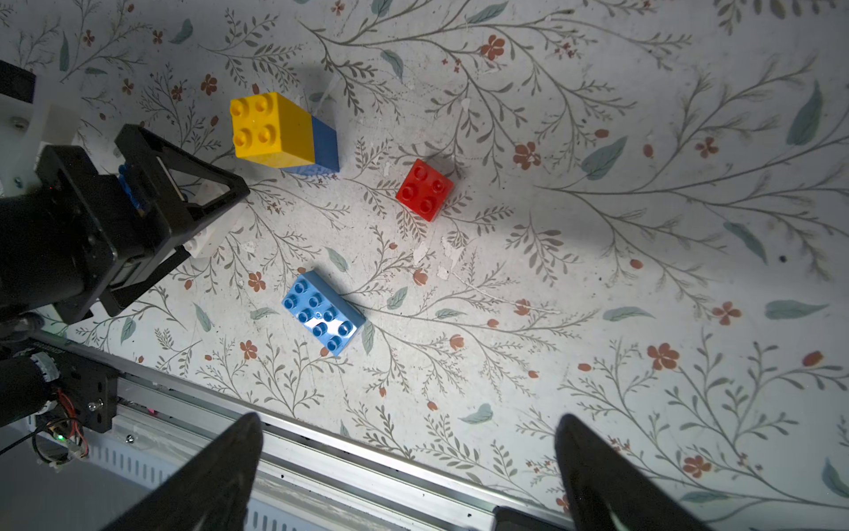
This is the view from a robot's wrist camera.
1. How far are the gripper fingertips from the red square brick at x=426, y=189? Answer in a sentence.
The gap between the jaw tips and the red square brick at x=426, y=189 is about 6.1 inches.
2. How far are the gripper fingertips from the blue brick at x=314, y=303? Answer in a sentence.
The gap between the jaw tips and the blue brick at x=314, y=303 is about 6.6 inches.
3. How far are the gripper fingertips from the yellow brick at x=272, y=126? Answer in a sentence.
The gap between the jaw tips and the yellow brick at x=272, y=126 is about 6.6 inches.
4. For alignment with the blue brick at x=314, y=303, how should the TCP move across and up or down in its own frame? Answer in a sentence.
The alignment correction needed for the blue brick at x=314, y=303 in the gripper frame is 3.2 inches left and 1.9 inches down.
